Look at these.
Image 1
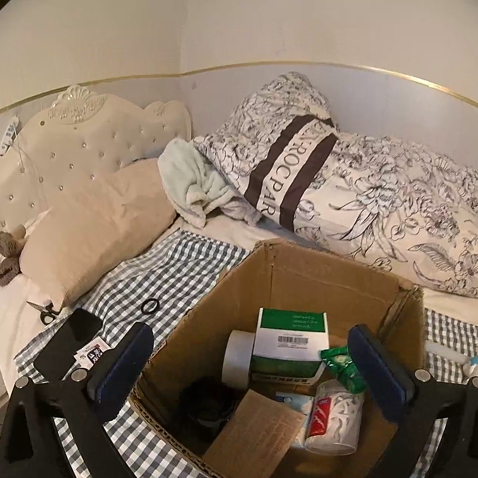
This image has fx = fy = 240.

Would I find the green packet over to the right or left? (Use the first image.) Right.
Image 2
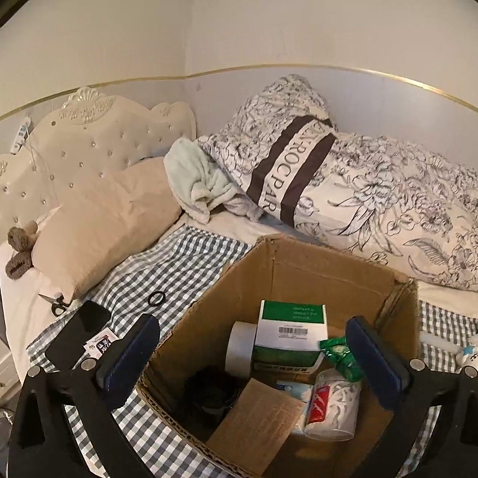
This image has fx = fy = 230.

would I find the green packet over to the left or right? Right.
